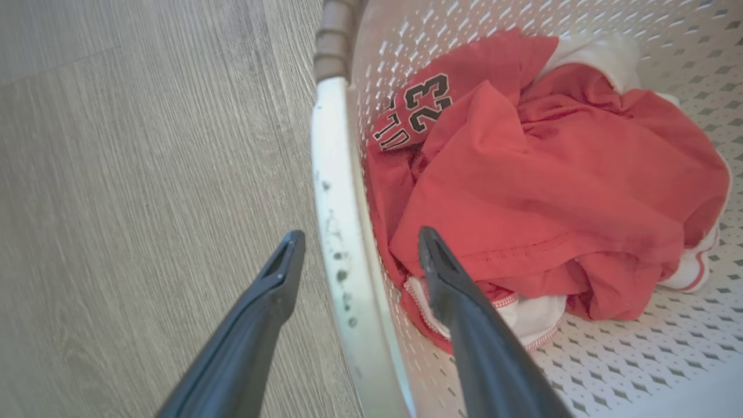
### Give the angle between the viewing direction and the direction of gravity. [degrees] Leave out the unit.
6

